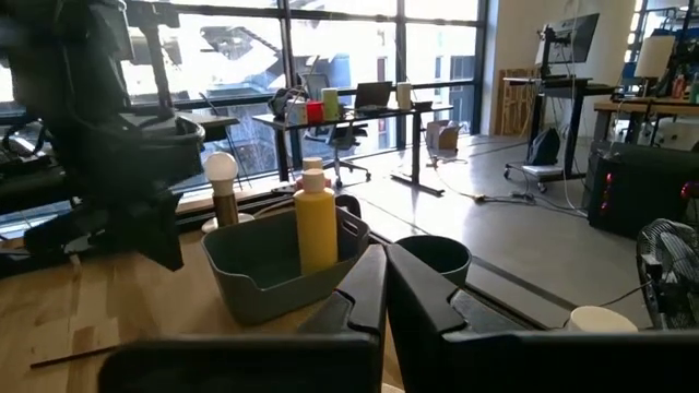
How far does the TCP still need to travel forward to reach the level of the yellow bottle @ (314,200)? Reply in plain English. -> The forward distance from the fingertips along the tool axis to the yellow bottle @ (314,200) is 11.7 inches.
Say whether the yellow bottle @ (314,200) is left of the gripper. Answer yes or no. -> Yes
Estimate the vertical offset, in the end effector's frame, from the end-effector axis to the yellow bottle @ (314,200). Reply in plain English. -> For the arm to point straight at the yellow bottle @ (314,200), its up/down shift in gripper coordinates is 3.9 inches down.
